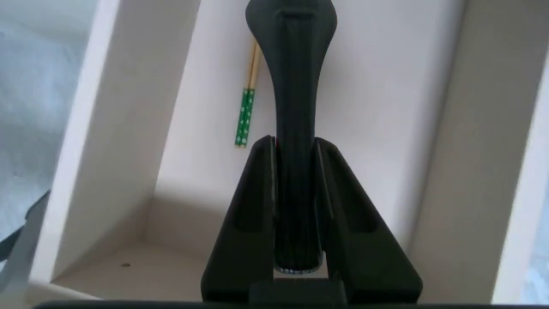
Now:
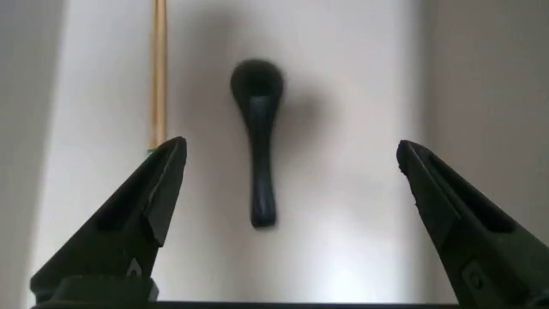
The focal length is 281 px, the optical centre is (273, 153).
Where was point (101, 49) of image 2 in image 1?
[222, 11]
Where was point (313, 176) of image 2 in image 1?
[348, 122]
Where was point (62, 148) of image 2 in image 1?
[188, 74]
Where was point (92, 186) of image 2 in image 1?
[203, 102]
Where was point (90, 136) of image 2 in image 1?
[207, 69]
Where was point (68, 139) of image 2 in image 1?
[193, 69]
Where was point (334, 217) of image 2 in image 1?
[357, 153]
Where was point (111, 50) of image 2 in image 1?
[229, 13]
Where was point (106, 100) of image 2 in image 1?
[220, 47]
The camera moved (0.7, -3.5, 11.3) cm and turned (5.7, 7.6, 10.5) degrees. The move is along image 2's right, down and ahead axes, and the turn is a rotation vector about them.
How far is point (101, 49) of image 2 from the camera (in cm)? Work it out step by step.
Same point in image 1: (222, 11)
Lens distortion: small
Without the rotation = (222, 11) rotated by (-5.7, -7.6, -10.5) degrees = (163, 55)
Shift in x = 163 − 101 = 62 px
Pixels from centre = 163 − 273 = -110 px
Depth = (focal length × move right − pixels from centre × move ahead) ÷ shift = (281 × 0.7 − (-110) × 11.3) ÷ 62 = (196.7 − (-1243)) ÷ 62 = 1439.7 ÷ 62 = 23.2 cm
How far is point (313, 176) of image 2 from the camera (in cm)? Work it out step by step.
Same point in image 1: (348, 122)
Lens distortion: small
Without the rotation = (348, 122) rotated by (-5.7, -7.6, -10.5) degrees = (305, 141)
Shift in y = 141 − 176 = -35 px
Pixels from centre = 141 − 153 = -12 px
Depth = (focal length × move down − pixels from centre × move ahead) ÷ shift = (281 × (-3.5) − (-12) × 11.3) ÷ (-35) = (-983.5 − (-135.6)) ÷ (-35) = -847.9 ÷ (-35) = 24.2 cm
